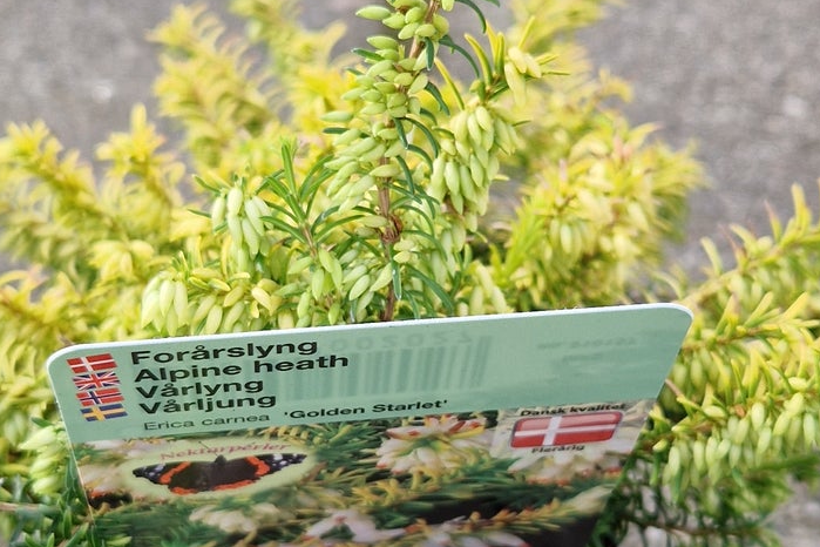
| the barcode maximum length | 2.2 centimeters |
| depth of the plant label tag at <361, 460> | 28.3 centimeters |
